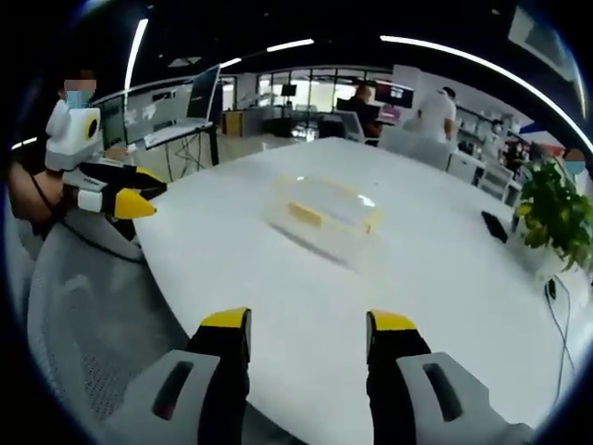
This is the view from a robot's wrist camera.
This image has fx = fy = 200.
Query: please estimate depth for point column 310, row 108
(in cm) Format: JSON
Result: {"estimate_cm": 531.1}
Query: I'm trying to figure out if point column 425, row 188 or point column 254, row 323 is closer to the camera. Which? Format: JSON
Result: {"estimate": "point column 254, row 323"}
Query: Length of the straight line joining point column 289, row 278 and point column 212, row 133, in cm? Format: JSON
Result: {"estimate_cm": 83.4}
